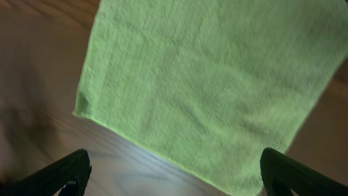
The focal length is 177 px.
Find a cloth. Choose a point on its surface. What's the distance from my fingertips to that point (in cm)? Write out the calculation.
Where the fingertips would meet: pixel (172, 162), depth ~ 9.5 cm
Cloth: pixel (206, 81), depth ~ 22.8 cm
Ahead = object depth - fingertip depth = 22.8 - 9.5 = 13.3 cm
Right of the fingertips ~ 4.5 cm
Down from the fingertips ~ -5.4 cm
Distance = sqrt(ahead**2 + right**2 + down**2) = sqrt(13.3**2 + 4.5**2 + (-5.4)**2) = 15.0 cm
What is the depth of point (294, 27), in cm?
19.1
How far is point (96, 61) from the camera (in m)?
0.275
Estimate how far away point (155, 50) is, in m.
0.243
